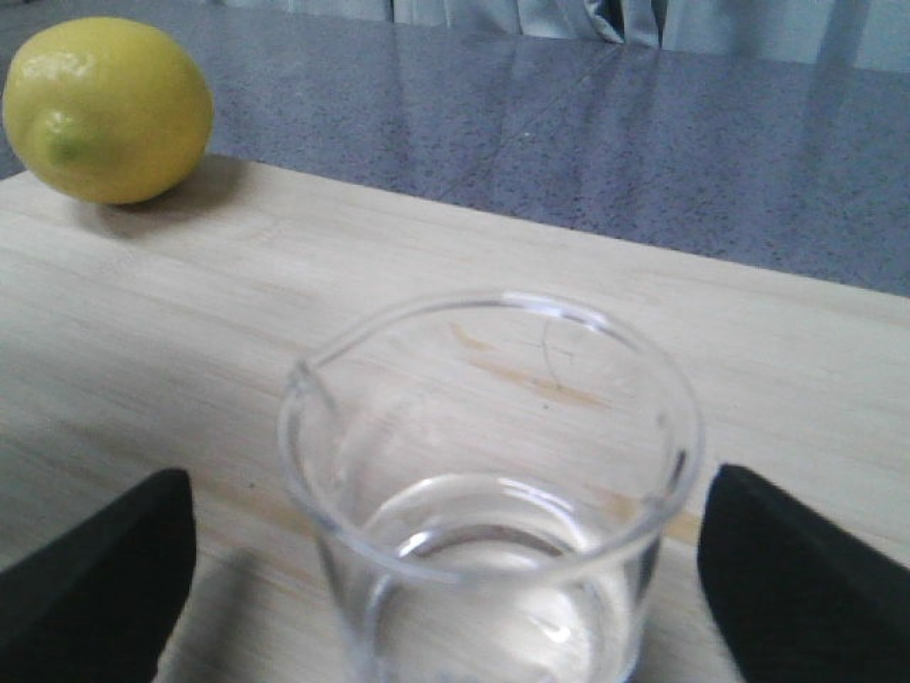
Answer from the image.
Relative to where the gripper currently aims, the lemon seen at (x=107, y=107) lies 115 millimetres to the left and 57 millimetres up.
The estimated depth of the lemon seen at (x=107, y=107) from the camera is 232 millimetres.
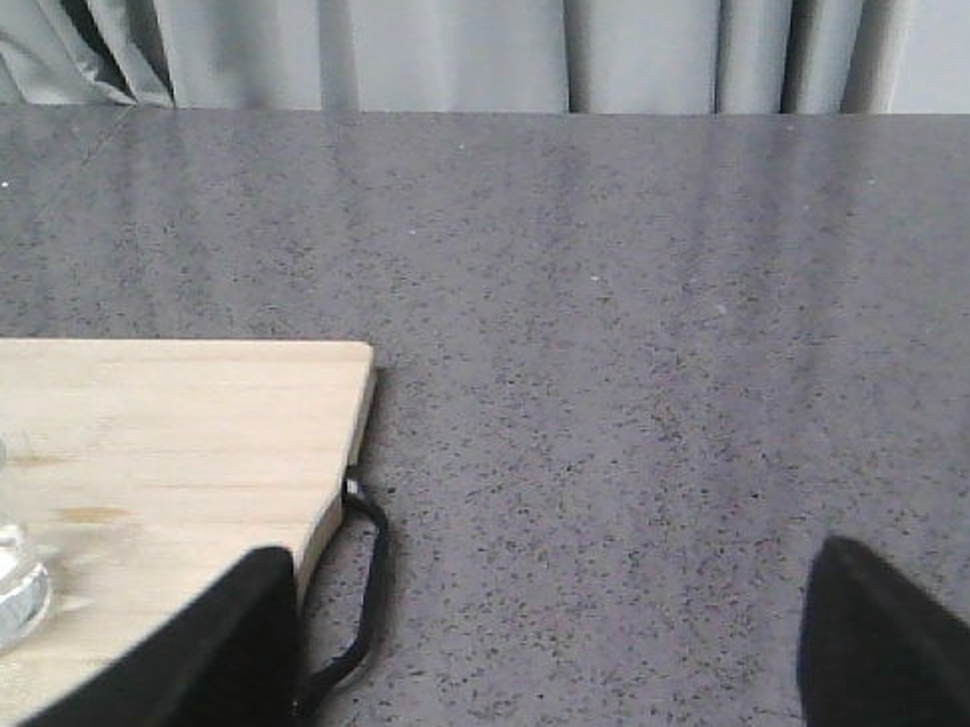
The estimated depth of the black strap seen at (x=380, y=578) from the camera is 347 millimetres.
